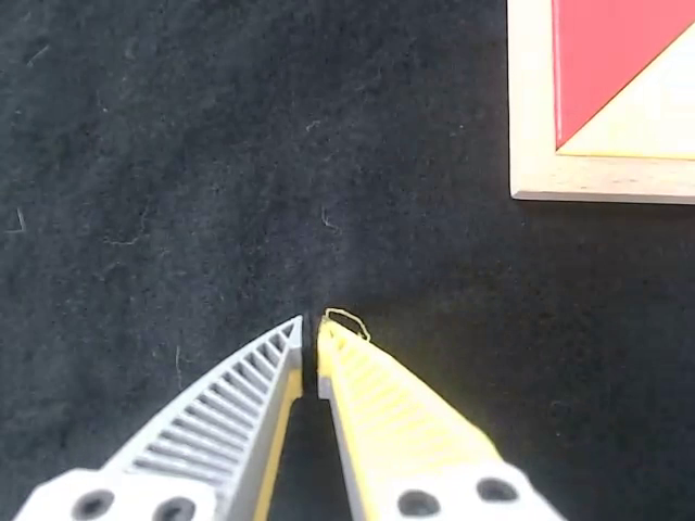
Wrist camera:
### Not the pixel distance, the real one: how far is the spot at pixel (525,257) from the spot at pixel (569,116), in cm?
approximately 4.0 centimetres

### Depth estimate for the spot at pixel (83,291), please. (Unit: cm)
approximately 13.5 centimetres

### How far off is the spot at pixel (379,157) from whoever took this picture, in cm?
approximately 13.8 centimetres

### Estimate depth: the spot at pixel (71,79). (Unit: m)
approximately 0.142 metres

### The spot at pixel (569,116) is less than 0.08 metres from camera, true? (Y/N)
N

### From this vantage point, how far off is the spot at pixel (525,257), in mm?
approximately 135 millimetres

